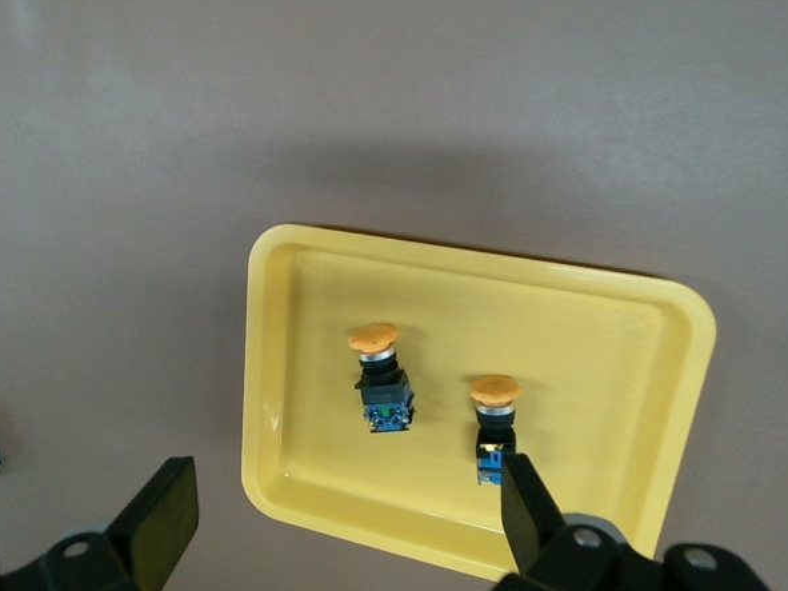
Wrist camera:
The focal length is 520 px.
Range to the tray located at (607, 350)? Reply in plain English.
The distance from the camera to the tray is 378 mm.
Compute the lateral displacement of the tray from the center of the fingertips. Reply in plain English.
The arm's lateral step to align the jaws with the tray is 178 mm right.
